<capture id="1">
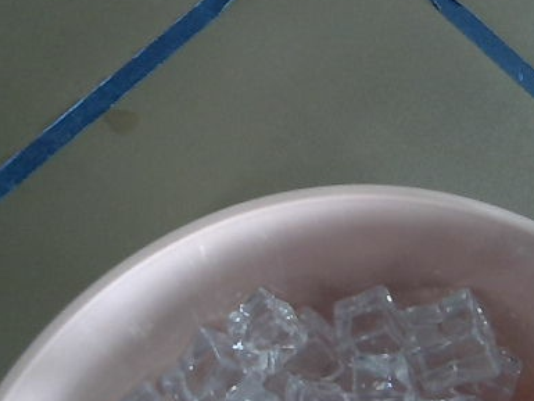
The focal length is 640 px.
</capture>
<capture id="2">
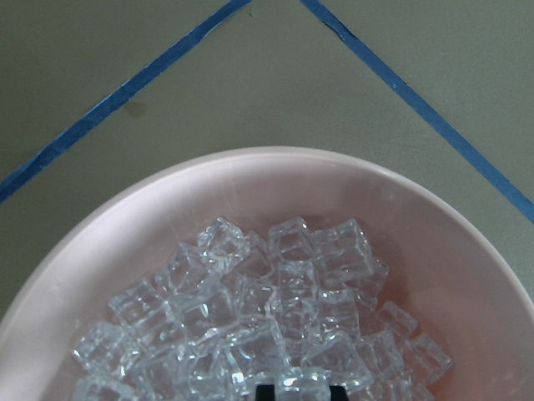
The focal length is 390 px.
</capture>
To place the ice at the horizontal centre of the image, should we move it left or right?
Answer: right
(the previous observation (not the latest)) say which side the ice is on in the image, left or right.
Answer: right
